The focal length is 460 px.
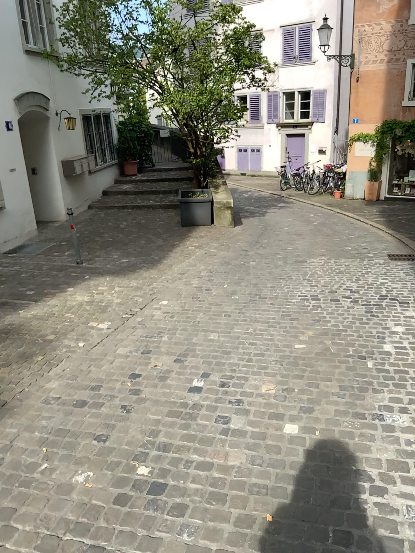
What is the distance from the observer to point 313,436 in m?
2.53

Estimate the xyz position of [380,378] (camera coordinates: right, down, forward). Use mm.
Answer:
(1170, 725, 3098)

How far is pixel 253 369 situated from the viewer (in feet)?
10.9

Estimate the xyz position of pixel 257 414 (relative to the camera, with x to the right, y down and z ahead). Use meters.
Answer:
(0.30, 0.87, 2.76)

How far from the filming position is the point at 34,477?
230 cm

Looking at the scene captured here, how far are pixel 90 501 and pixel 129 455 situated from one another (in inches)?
13.8

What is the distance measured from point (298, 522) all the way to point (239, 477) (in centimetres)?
38

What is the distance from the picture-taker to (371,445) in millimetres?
2426

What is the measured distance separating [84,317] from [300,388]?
2.33m

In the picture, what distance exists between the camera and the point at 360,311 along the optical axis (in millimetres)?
4414

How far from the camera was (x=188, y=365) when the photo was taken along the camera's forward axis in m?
3.44

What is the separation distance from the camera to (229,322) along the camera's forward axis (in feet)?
14.0

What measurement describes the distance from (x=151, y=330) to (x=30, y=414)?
4.77 feet

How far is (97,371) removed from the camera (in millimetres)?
3391

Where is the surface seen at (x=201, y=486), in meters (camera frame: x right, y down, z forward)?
(-0.03, 1.03, 2.19)

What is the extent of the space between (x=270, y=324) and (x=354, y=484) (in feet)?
6.85

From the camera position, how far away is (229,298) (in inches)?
195

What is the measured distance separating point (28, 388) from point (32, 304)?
5.87ft
